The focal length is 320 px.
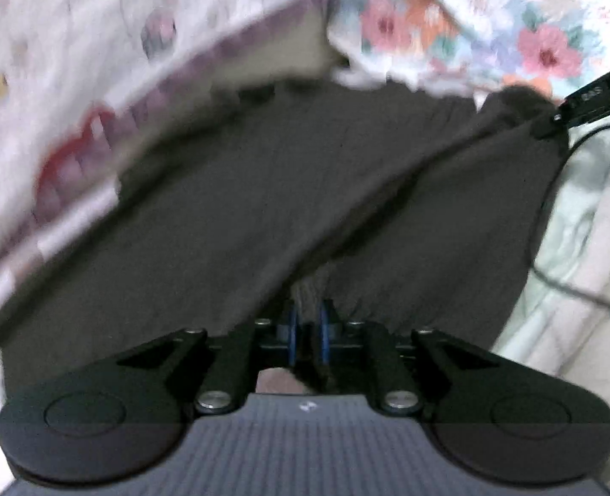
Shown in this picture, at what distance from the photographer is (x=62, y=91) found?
0.339m

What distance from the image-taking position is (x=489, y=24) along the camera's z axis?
0.527 meters

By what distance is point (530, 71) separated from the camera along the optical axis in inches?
19.62

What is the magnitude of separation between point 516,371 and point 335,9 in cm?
78.2

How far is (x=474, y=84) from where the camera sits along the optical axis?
56.3 cm

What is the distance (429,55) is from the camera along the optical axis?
0.652 m

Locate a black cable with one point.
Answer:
(563, 287)

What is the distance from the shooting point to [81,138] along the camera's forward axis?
0.398m

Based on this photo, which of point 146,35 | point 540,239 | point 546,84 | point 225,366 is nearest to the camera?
point 225,366

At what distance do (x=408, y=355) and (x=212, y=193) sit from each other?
0.322 m

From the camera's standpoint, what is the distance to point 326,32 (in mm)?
620

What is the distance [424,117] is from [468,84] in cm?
29.1

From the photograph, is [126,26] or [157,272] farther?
[126,26]

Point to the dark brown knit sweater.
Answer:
(303, 192)

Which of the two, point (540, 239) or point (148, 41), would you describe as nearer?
point (540, 239)

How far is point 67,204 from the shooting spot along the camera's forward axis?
42.5 centimetres

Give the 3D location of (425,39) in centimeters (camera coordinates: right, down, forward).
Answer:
(31.2, -53.3, 65.1)

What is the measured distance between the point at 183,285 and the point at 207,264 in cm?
3.0

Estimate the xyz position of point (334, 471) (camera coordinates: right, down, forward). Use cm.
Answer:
(0.5, 3.9, 4.5)
